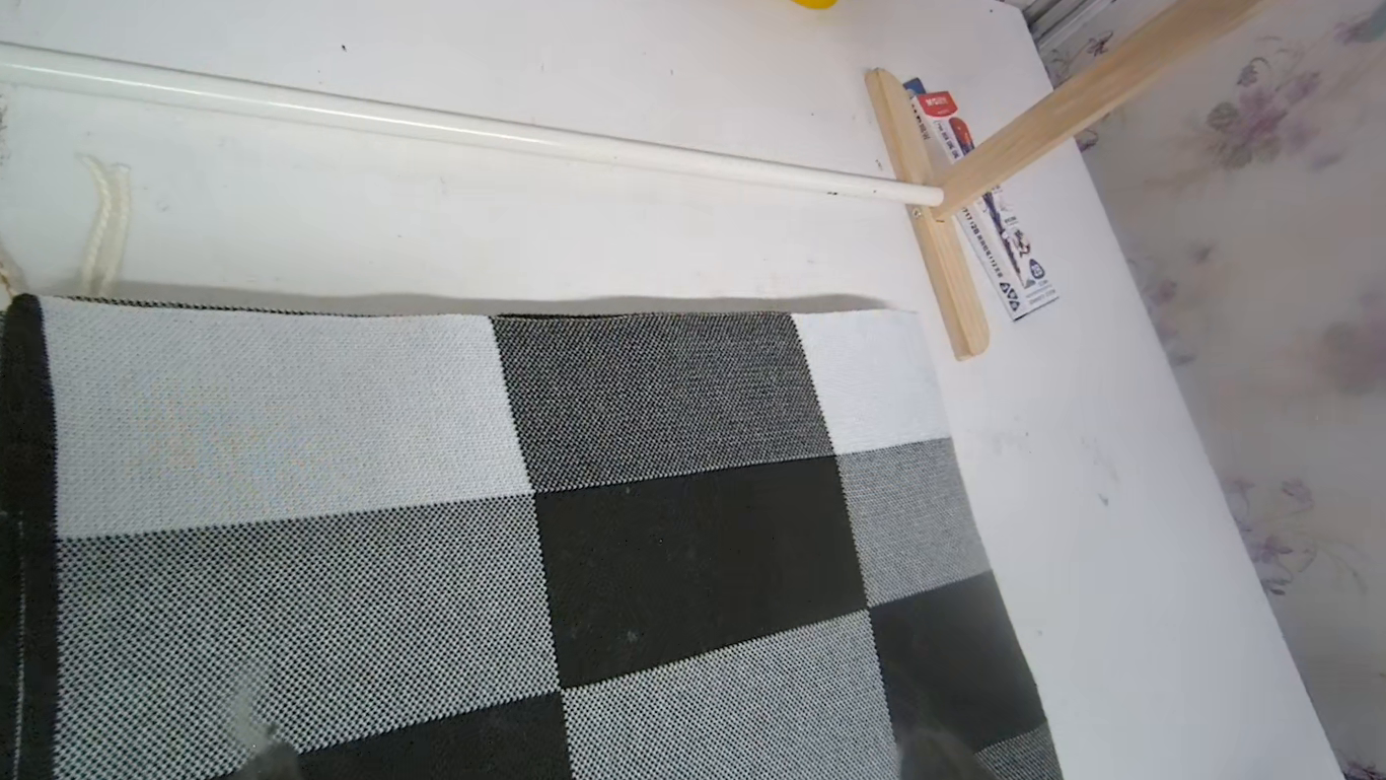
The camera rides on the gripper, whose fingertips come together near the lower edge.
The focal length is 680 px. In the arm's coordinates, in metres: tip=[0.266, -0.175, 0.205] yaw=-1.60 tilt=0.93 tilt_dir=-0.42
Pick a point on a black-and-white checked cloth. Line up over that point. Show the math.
Black-and-white checked cloth: pixel (580, 571)
Where the gripper would land: (391, 709)
Error right in the picture ≈ 0.071 m
Error up in the picture ≈ 0.046 m
Picture right, in the arm's axes = (cos(yaw), sin(yaw)) = (cos(-1.60), sin(-1.60)) = (-0.029, -1.000)
Picture up, in the arm's axes = (-sin(yaw), cos(yaw)) = (1.000, -0.029)
Move = error right × picture right + error up × picture up = 0.071 × (-0.029, -1.000) + 0.046 × (1.000, -0.029) = (0.044, -0.072) m
Goal = tip + move = (0.266, -0.175) + (0.044, -0.072) = (0.310, -0.247) m
Distance to move = √(0.044² + (-0.072)²) = 0.084 m
Already lined up (within 0.02 m)? 0.084 ≥ 0.02, so no
